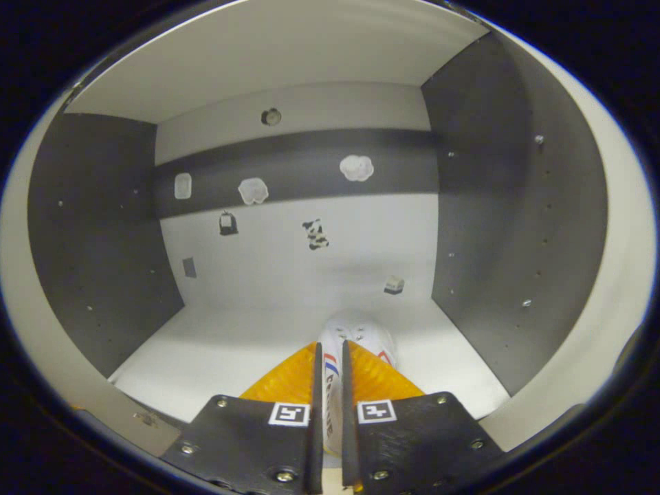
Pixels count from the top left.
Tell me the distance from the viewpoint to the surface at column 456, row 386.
Its depth is about 16.5 cm.

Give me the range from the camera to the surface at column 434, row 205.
That's 32.4 cm.

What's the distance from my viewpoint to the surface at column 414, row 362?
22.1 cm or so.

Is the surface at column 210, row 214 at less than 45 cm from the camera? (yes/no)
yes

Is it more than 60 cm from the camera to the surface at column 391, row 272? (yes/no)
no

